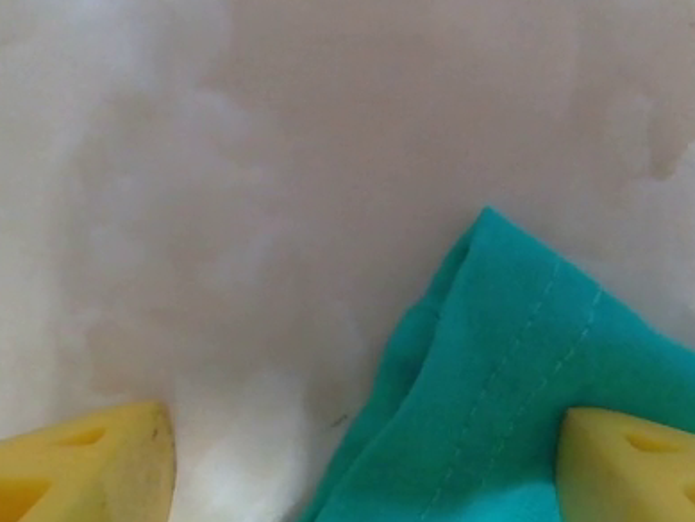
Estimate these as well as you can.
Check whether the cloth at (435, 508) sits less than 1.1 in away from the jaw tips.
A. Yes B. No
A
